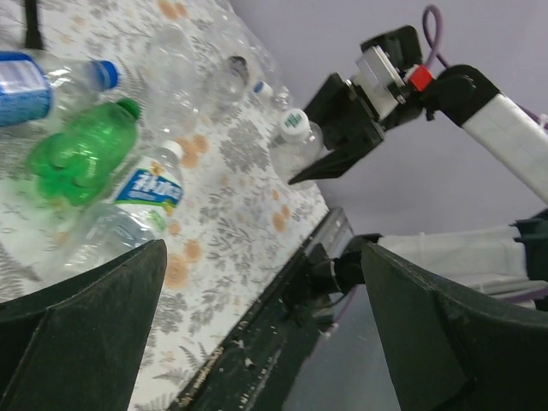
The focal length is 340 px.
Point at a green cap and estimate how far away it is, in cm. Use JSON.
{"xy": [128, 107], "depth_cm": 37.8}
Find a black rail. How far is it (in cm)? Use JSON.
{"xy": [257, 342], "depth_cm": 47.4}
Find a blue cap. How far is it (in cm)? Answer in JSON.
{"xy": [104, 73], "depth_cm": 34.8}
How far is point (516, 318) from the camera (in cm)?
6.8
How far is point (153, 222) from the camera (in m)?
0.315
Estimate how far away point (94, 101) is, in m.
0.357
